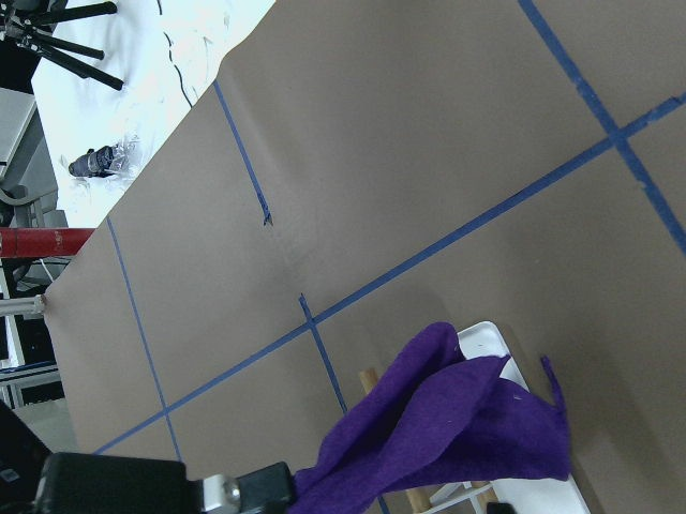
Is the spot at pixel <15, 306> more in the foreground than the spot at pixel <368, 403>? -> Nope
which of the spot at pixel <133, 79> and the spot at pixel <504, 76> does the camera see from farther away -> spot at pixel <133, 79>
